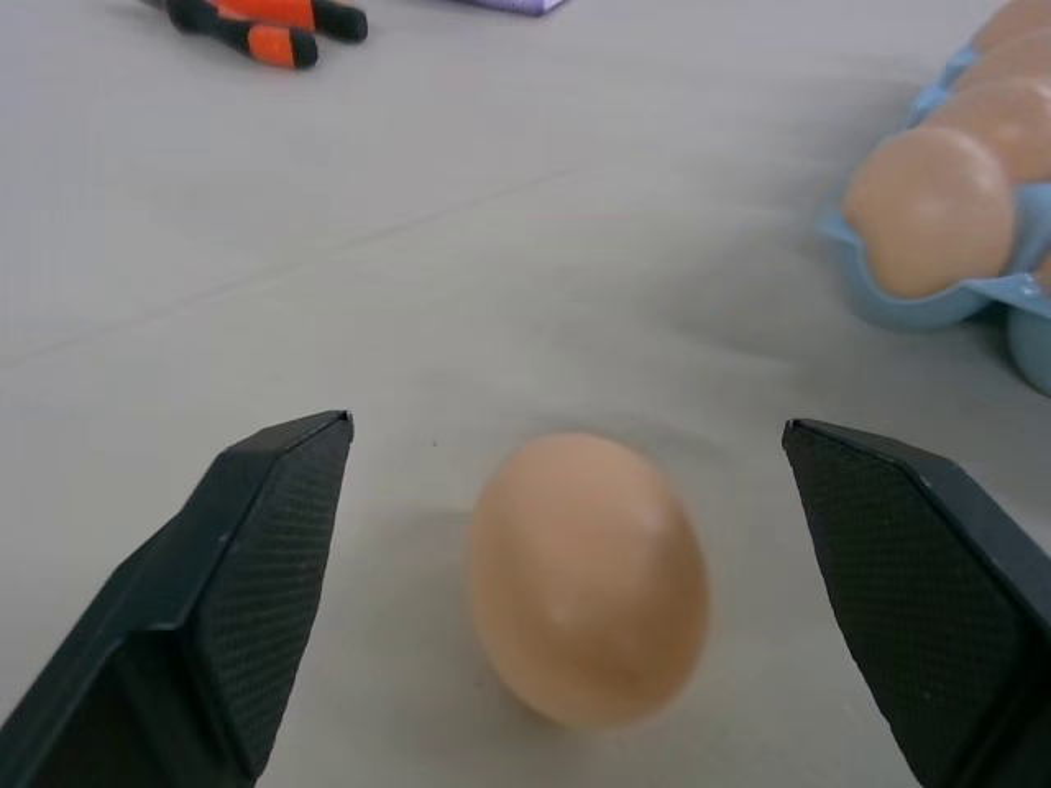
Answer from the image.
For a two-finger grasp, how wide is the loose egg located at <588, 575>? My estimate is 3.7 centimeters.
Please tell me the depth of the loose egg located at <588, 575> as seen from the camera. Approximately 9.3 centimeters.
